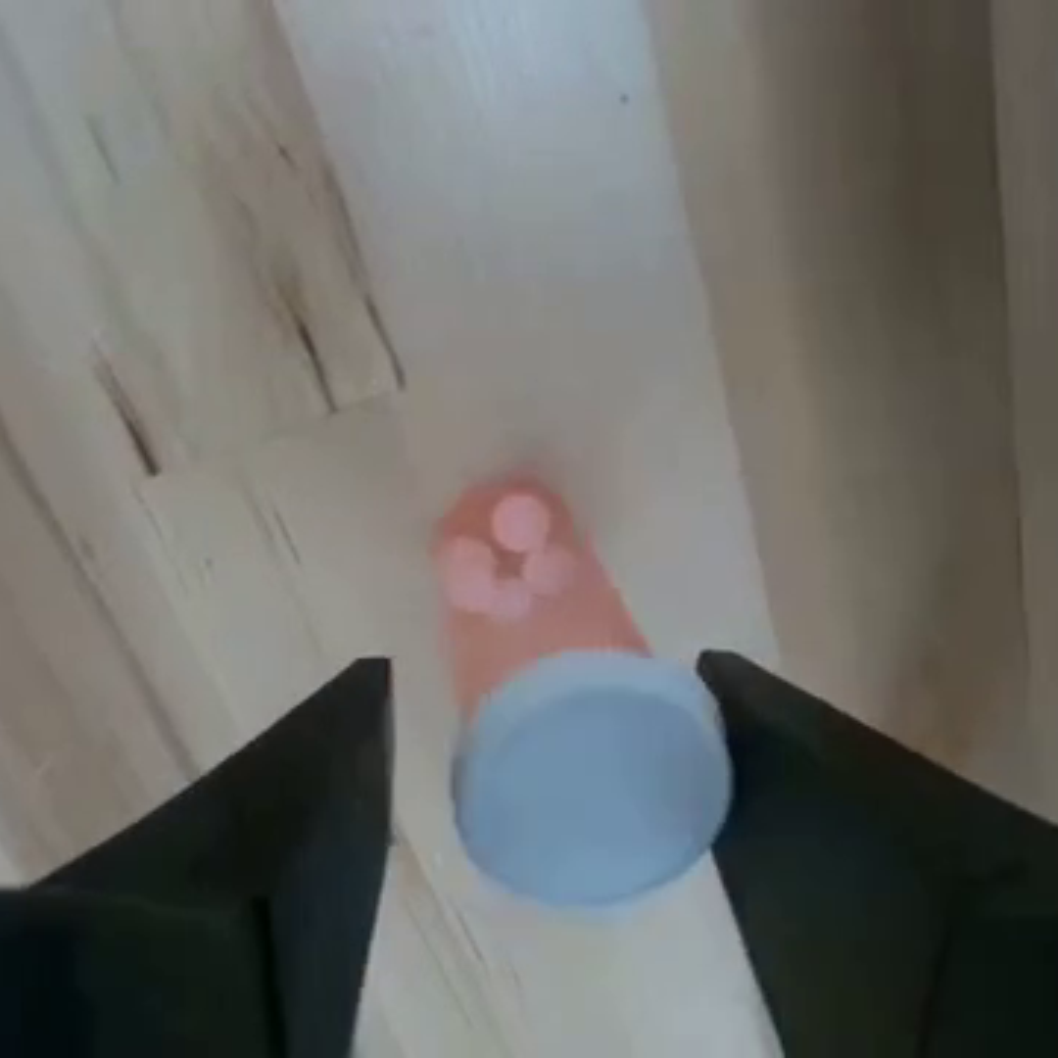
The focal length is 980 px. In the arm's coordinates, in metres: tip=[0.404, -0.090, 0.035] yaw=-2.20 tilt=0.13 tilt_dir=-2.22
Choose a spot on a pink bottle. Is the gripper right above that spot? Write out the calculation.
Pink bottle: at (568, 733)
Going straight down, the gripper lands at: (542, 696)
Offset right in the picture ≈ -0.002 m
Offset up in the picture ≈ 0.008 m (measured in the arm's xy plane; from this camera angle, the point appears below the landing spot)
Picture right, in the arm's axes = (cos(yaw), sin(yaw)) = (cos(-2.20), sin(-2.20)) = (-0.589, -0.808)
Picture up, in the arm's axes = (-sin(yaw), cos(yaw)) = (0.808, -0.589)
Move = offset right · picture right + offset up · picture up = -0.002 · (-0.589, -0.808) + 0.008 · (0.808, -0.589) = (0.008, -0.003) m
Goal = tip + move = (0.404, -0.090) + (0.008, -0.003) = (0.412, -0.093) m
Distance to move = √(0.008² + (-0.003)²) = 0.009 m
Lined up (within 0.02 m)? 0.009 < 0.02, so yes
